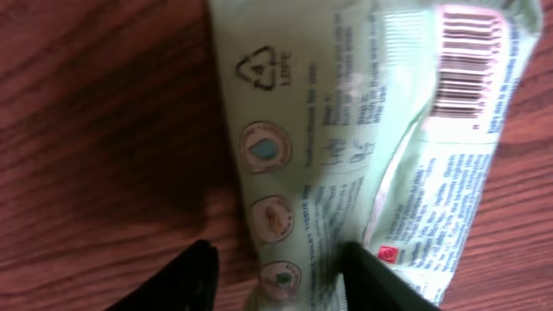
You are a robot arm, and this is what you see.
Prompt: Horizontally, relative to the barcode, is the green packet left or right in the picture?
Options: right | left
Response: left

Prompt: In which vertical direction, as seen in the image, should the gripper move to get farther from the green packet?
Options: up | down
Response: down

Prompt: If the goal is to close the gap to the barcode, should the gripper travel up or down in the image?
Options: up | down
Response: up

